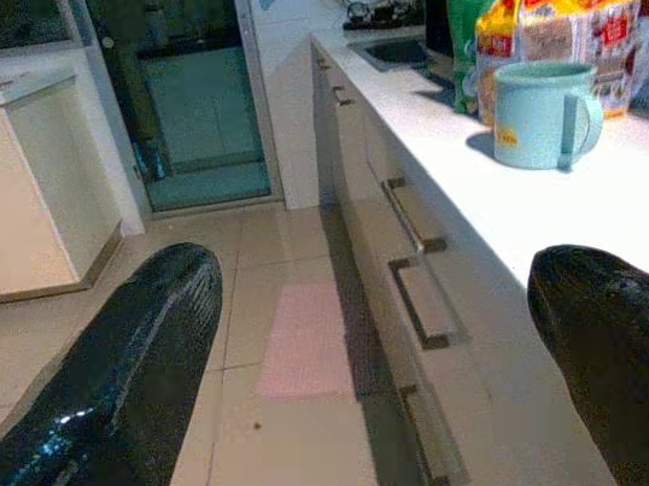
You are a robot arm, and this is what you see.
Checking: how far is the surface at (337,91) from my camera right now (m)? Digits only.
1.155

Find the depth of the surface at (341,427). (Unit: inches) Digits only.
43.1

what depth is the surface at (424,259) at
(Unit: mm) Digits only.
533

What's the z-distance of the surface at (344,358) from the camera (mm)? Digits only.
1272

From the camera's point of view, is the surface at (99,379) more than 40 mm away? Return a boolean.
True

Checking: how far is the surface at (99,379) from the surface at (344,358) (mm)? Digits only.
1245

